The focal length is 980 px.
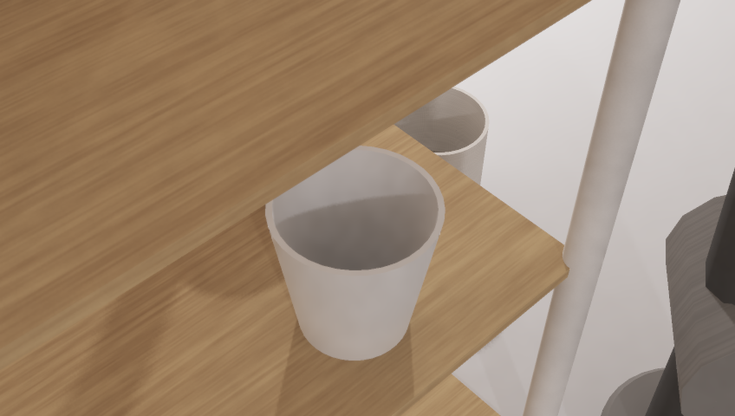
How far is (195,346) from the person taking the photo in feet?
1.578

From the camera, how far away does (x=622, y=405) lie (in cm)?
65.4

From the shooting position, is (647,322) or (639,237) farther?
(639,237)

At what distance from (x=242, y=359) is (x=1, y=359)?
23.3 centimetres

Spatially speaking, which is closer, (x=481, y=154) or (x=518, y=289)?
(x=518, y=289)

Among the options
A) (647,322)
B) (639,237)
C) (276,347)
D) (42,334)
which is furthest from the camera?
(639,237)

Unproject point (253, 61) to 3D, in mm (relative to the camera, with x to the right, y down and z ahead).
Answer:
(-38, -49, 327)

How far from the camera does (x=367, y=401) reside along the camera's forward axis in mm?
461

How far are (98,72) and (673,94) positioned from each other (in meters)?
0.724

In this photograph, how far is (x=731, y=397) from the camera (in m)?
0.503

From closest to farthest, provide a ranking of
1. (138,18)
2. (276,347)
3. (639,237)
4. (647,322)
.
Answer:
(138,18)
(276,347)
(647,322)
(639,237)

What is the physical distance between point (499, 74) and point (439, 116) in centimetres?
14.1

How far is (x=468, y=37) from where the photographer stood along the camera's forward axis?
33.8 centimetres

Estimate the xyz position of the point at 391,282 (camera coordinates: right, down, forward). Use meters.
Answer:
(0.010, 0.032, 0.422)

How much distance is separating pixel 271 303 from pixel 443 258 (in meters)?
0.095

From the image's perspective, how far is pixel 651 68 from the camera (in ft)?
1.375

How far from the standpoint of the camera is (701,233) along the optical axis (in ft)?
1.770

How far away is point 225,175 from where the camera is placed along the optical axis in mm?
289

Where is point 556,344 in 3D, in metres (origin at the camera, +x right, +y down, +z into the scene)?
(0.110, 0.079, 0.566)

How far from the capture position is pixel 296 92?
316 mm

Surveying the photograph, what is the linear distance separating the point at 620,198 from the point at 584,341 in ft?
0.906

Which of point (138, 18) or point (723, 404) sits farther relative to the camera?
point (723, 404)
